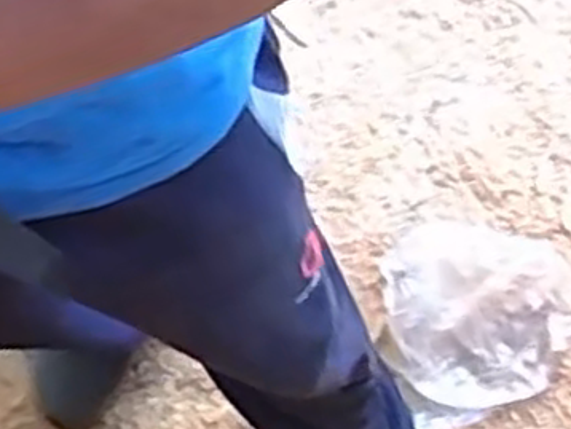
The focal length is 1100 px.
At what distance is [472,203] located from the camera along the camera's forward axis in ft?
4.360

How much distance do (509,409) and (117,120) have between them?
905 mm

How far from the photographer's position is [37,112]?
1.482 feet

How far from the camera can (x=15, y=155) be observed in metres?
0.471

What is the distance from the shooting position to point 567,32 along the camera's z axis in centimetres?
140.0

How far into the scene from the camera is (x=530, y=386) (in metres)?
1.285

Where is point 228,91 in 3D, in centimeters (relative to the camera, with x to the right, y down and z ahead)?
(-2.8, -6.0, 54.4)

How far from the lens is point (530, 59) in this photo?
4.548 feet

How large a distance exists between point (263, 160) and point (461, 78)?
809 mm

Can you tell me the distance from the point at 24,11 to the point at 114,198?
0.880ft

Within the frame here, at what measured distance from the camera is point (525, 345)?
4.223 ft

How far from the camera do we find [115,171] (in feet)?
1.690

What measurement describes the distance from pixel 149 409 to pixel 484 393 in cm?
39.2

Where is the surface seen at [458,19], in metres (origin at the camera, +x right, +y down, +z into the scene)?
(0.217, -0.242, 1.394)

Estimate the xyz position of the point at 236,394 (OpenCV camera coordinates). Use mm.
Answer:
(-46, 172, 1040)

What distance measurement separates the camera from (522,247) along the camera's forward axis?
51.52 inches

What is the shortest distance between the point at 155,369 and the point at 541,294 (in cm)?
46.1
